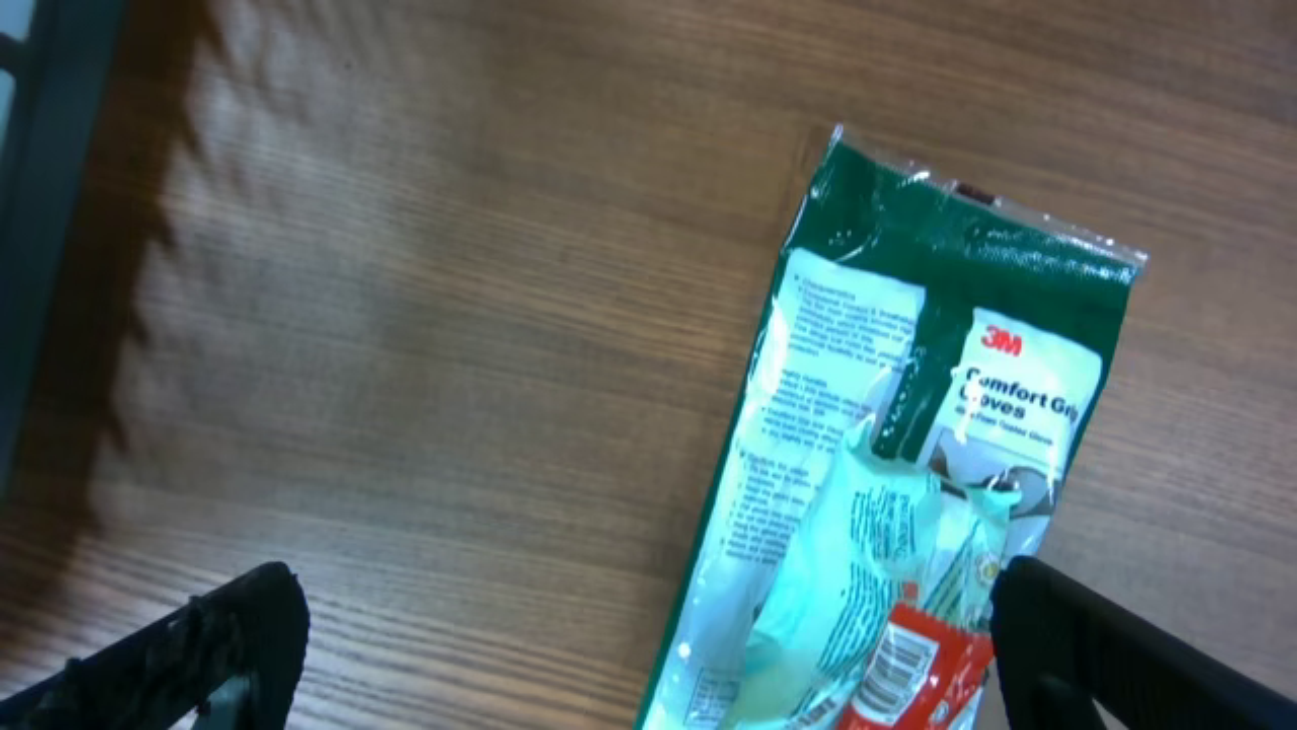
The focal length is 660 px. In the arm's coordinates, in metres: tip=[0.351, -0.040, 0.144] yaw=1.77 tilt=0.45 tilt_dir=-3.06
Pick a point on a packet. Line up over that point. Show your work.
Packet: at (935, 347)
Spot straight below the gripper: (624, 453)
Error right in the picture ~ 0.113 m
Error up in the picture ~ 0.041 m
Picture right, in the arm's axes = (cos(yaw), sin(yaw)) = (cos(1.77), sin(1.77)) = (-0.198, 0.980)
Picture up, in the arm's axes = (-sin(yaw), cos(yaw)) = (-0.980, -0.198)
Move = error right * picture right + error up * picture up = 0.113 * (-0.198, 0.980) + 0.041 * (-0.980, -0.198) = (-0.063, 0.103) m
New position = tip + move = (0.351, -0.040) + (-0.063, 0.103) = (0.288, 0.063) m
Length of the move = sqrt((-0.063)**2 + 0.103**2) = 0.121 m
Lined up before moving (within 0.02 m)? 0.121 >= 0.02, so no
